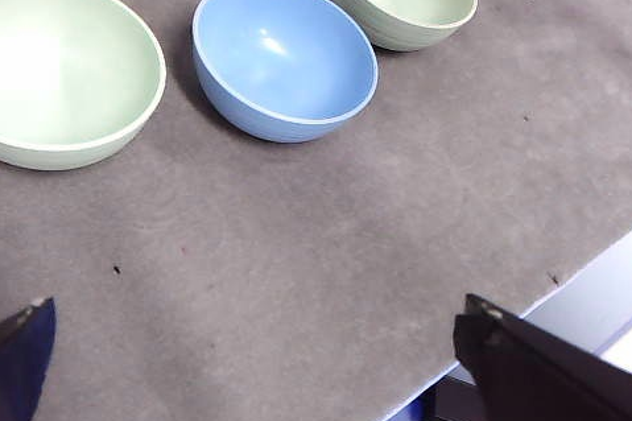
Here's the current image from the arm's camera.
The left/right gap between the gripper fingers and the blue bowl at (284,58) measures two centimetres to the right.
The left/right gap between the gripper fingers and the pale green bowl at (40,70) measures fifteen centimetres to the left.
In the gripper's forward direction, the gap from the tips to the blue bowl at (284,58) measures thirty-seven centimetres.
The gripper's remaining advance to be level with the pale green bowl at (40,70) is twenty-nine centimetres.
